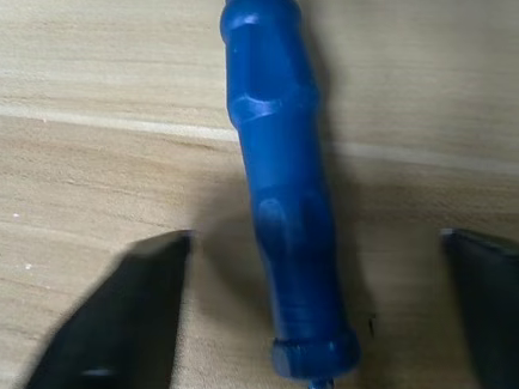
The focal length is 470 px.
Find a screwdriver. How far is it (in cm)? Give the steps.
Position in the image: (287, 223)
Edge pixels: (253, 229), (333, 214)
Apparent size = √((333 - 253)² + (229 - 214)²) = 81 px
Physical size ≈ 1.8 cm
Distance = focal length × physical size / apparent size = 470 × 1.8 / 81 = 10.4 cm
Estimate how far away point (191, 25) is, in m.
0.13
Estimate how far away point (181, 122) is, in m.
0.13
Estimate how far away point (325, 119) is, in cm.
12.1
